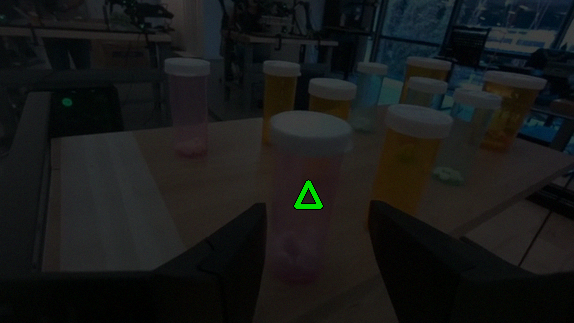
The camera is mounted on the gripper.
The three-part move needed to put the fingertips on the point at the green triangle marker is 4 mm left, 10 mm up and 2 mm back.
